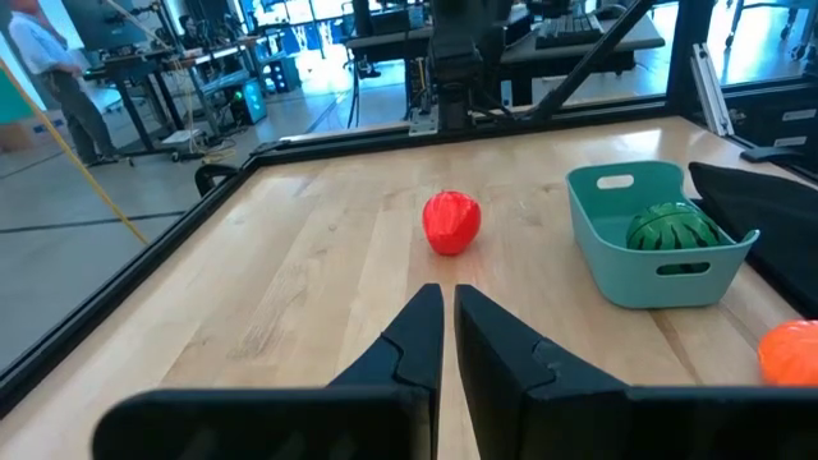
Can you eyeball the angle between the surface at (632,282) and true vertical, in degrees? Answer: Approx. 4°.
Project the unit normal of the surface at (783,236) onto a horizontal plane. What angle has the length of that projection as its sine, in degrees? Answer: Approx. 2°.
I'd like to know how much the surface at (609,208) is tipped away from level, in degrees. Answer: Approx. 79°.
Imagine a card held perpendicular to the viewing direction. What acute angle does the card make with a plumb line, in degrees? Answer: Approx. 29°.
